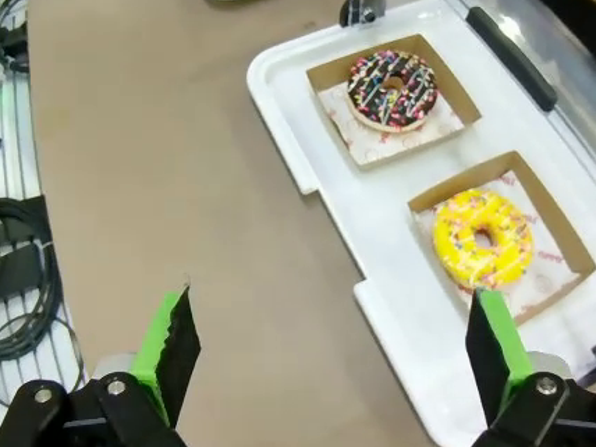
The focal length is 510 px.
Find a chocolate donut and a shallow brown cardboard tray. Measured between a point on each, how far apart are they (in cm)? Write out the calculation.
Chocolate donut: at (393, 88), depth ≈ 52.5 cm
Shallow brown cardboard tray: at (492, 169), depth ≈ 47.0 cm
Difference in the image plane ≈ 12.3 cm
Depth difference = 52.5 − 47.0 = 5.5 cm
Straight-line distance = √(difference in the image plane² + depth difference²) = √(12.3² + 5.5²) = 13.5 cm
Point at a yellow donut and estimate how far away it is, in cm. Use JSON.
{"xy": [476, 210], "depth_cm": 43.3}
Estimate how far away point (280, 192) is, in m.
0.492
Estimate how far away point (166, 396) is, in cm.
10.6
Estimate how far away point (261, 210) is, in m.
0.483
